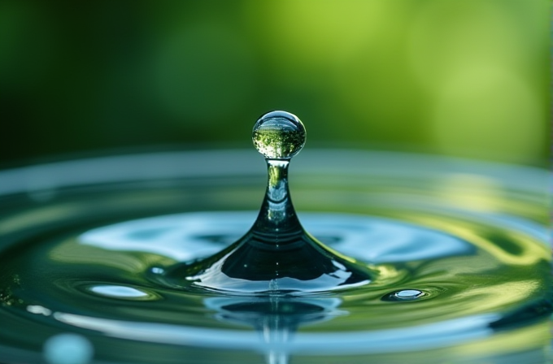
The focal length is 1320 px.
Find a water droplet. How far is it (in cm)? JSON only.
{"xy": [274, 235], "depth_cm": 12.3}
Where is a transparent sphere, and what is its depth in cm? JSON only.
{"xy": [279, 135], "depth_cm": 12.4}
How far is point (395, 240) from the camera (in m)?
0.137
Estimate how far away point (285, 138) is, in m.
0.123
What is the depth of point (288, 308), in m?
0.109
